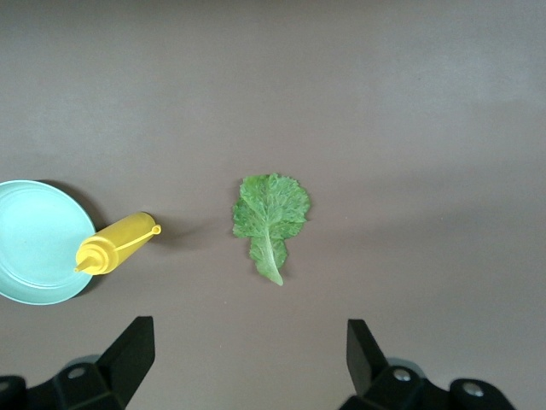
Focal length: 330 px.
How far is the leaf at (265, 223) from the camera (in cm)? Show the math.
Actual size ≈ 14.0 cm
Edges: (252, 259), (283, 176)
Apparent size = √((283 − 252)² + (259 − 176)²) = 89 px
Depth = focal length × actual size ÷ apparent size = 330 × 14.0 ÷ 89 = 51.9 cm
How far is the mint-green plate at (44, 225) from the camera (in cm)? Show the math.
Actual size ≈ 19.0 cm
Edges: (47, 184), (47, 303)
Apparent size = 303 − 184 = 119 px
Depth = focal length × actual size ÷ apparent size = 330 × 19.0 ÷ 119 = 52.7 cm
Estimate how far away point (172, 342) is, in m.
0.563
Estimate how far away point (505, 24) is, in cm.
47.3
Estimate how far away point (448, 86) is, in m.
0.488
